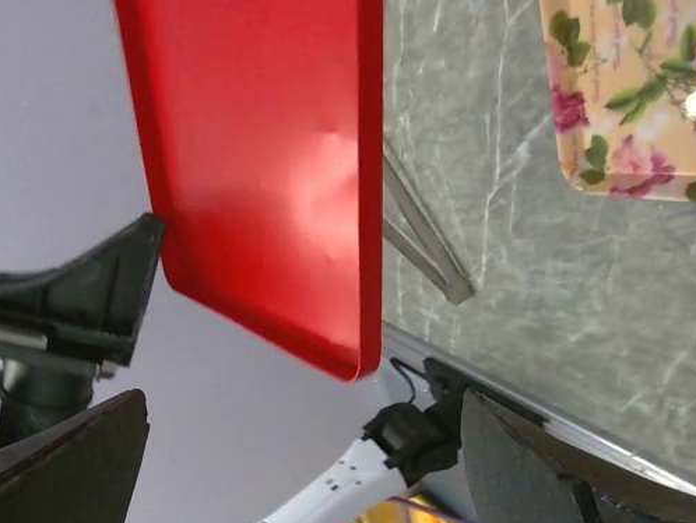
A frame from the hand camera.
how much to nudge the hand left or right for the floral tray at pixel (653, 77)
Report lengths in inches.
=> The lateral offset of the floral tray at pixel (653, 77) from the gripper fingertips is 7.9 inches right.
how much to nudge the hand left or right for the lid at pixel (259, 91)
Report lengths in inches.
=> The lateral offset of the lid at pixel (259, 91) from the gripper fingertips is 0.9 inches left.
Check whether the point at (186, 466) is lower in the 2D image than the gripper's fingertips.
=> Yes.
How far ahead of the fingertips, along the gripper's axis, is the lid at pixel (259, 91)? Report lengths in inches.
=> The remaining forward travel before the fingers are even with the lid at pixel (259, 91) is 6.2 inches.
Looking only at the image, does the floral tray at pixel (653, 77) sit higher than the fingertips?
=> Yes.
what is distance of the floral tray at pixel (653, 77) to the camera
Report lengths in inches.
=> The camera depth at the floral tray at pixel (653, 77) is 12.6 inches.
